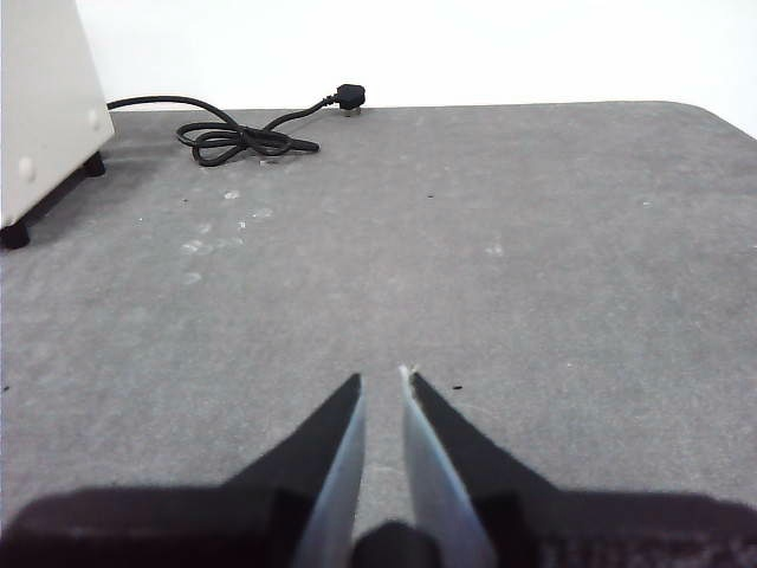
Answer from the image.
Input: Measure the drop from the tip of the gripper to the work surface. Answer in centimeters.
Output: About 11.4 cm
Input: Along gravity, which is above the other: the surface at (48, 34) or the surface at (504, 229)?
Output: The surface at (48, 34)
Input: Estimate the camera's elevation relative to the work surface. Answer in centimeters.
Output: About 21.0 cm
